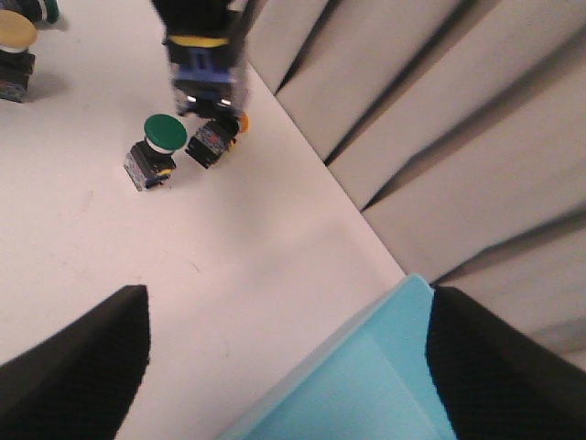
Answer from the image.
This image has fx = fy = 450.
### What's the spatial distance between the point at (548, 397) and the point at (178, 414) (cm)? Reply in plain English.
Around 35.4 centimetres.

### Can you see whether the point at (377, 44) or the point at (159, 333) is farther from the camera? Reply in plain English.
Farther: the point at (377, 44)

### How much distance separates the camera from the point at (178, 414) (cm)? Reply in plain English.
The point at (178, 414) sits about 36.8 centimetres away.

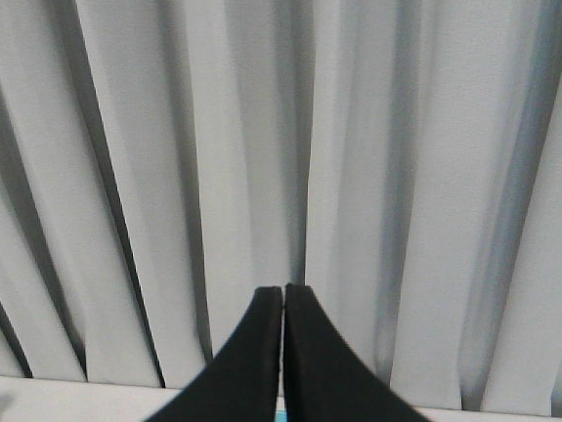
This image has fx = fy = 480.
### What's the spatial distance between the point at (372, 228) and the point at (118, 238) (cm)? Reply in plain English.
Around 31.8 centimetres.

### Can you see whether the point at (347, 380) or the point at (528, 382) is farther from the camera? Reply in plain English.
Farther: the point at (528, 382)

### How much distance separates the camera from the point at (540, 263) (cm)? Reply in plain English.
The point at (540, 263) sits about 52.2 centimetres away.

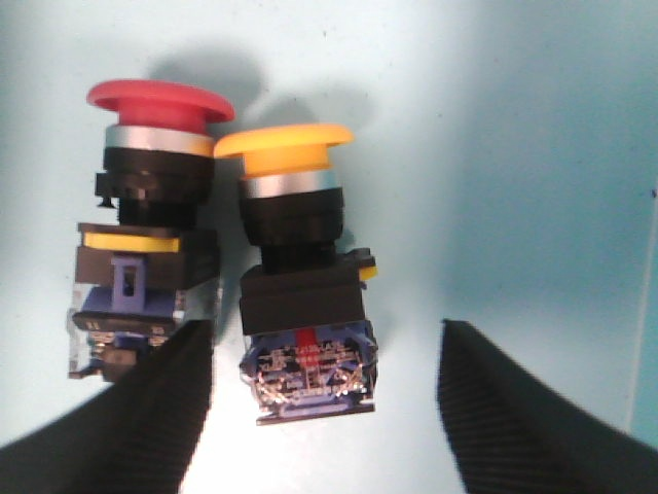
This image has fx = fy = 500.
### What's the spatial distance between the point at (570, 332) and the point at (89, 72) (cm)? Reply in plain English.
Around 18.9 centimetres.

### Can you see whether the point at (570, 332) or the point at (356, 385) is farther from the camera? Reply in plain English.
Farther: the point at (570, 332)

### How much distance separates the camera from the point at (89, 72) (cm)? Reply in plain English.
The point at (89, 72) sits about 17.5 centimetres away.

